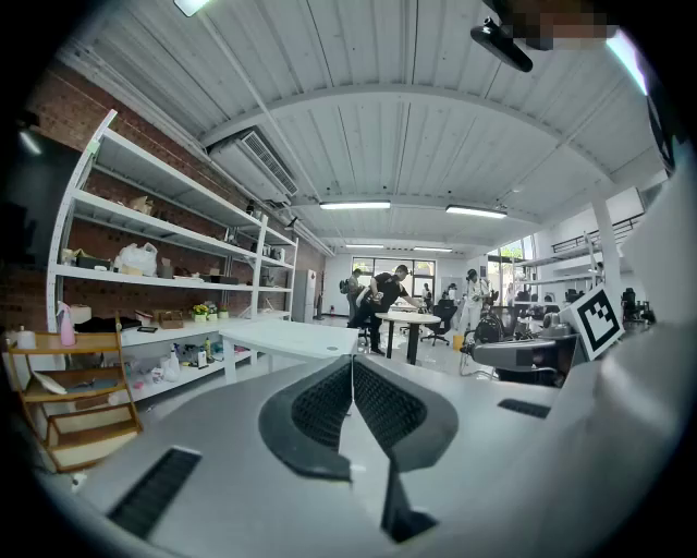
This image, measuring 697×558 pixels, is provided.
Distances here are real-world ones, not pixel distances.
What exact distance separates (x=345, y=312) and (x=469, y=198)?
484.5 centimetres

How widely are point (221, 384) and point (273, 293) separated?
2.280 m

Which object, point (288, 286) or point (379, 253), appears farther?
point (379, 253)

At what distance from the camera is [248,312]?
1.939m

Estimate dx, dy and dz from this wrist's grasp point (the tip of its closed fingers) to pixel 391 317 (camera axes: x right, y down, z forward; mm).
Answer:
(562, 499, 2026)

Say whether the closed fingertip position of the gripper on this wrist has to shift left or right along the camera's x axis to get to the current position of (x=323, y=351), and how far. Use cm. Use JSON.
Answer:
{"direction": "left", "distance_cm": 13.2}

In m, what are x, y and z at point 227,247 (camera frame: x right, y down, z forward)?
(-1.260, -0.299, 1.452)

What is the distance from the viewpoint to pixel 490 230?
3.506 m

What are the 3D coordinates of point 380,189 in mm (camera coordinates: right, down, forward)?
(558, -1566, 2690)

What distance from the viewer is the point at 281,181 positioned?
2.146m

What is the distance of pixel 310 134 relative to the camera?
5.256 feet

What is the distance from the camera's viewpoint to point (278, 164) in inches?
72.45

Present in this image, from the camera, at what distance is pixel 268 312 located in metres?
2.552

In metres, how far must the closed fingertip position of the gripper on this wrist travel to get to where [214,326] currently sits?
1.879

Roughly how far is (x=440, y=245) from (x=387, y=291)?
3.440 metres

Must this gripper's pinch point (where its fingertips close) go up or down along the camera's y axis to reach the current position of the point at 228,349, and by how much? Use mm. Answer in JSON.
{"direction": "down", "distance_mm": 400}

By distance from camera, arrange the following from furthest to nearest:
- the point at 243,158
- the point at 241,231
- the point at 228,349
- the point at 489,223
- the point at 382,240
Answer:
1. the point at 382,240
2. the point at 489,223
3. the point at 241,231
4. the point at 243,158
5. the point at 228,349

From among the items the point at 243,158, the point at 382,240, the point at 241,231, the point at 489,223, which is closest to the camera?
the point at 243,158

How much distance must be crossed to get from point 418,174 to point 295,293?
3.409 meters

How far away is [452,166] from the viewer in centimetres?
184.9

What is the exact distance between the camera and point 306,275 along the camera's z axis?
3.727 metres

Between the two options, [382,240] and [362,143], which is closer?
[362,143]

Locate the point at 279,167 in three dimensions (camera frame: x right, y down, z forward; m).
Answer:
(-0.960, -1.508, 1.909)

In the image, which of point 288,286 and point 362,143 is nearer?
point 362,143

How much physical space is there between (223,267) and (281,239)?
3.246 ft

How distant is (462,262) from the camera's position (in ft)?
17.666

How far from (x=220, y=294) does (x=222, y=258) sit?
0.516m
